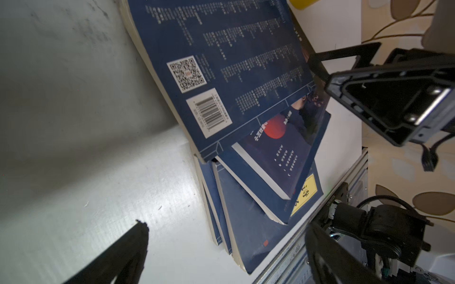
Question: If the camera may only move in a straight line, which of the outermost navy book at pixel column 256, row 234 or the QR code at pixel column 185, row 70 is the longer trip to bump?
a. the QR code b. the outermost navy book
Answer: b.

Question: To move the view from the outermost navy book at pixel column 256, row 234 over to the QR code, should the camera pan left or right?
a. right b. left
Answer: b.

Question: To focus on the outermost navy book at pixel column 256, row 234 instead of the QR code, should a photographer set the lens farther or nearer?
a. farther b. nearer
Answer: a.

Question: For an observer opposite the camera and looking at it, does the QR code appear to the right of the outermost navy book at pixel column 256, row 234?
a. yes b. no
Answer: a.

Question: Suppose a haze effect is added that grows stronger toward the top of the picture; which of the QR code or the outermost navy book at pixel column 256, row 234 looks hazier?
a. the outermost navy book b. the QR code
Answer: b.

